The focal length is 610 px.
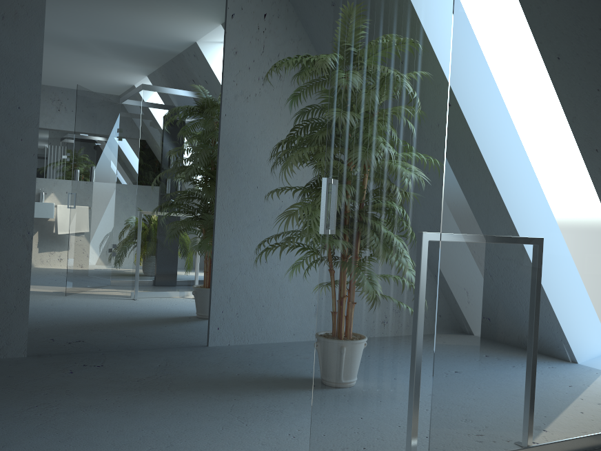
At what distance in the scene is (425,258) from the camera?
1.53 meters

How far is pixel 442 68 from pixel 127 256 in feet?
9.09

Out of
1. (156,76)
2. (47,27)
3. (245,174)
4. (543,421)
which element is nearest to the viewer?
(543,421)

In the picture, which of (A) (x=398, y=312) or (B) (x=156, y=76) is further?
(B) (x=156, y=76)

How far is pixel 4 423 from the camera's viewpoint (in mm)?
2486

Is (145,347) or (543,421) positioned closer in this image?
(543,421)

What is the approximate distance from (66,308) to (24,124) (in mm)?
1095

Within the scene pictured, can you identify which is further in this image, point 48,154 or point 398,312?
point 48,154

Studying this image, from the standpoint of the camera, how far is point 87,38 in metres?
3.66

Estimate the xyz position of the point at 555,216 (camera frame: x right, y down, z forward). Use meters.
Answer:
(0.59, -0.02, 1.40)

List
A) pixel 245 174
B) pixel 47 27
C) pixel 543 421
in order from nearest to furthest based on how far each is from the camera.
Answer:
pixel 543 421
pixel 47 27
pixel 245 174

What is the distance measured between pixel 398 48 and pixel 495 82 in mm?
268

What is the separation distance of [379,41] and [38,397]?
226 cm

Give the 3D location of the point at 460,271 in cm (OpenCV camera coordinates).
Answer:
(39, 11, 149)

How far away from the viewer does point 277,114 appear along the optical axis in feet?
13.9

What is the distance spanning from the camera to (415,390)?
1.54m

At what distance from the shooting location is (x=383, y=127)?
1586mm

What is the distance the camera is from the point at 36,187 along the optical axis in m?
3.56

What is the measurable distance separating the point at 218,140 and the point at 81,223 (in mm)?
1016

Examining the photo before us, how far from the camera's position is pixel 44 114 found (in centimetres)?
356

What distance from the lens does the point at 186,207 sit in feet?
13.1

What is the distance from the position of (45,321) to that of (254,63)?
2.11 meters

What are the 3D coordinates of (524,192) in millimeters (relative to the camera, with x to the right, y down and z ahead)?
(526, -77, 1426)
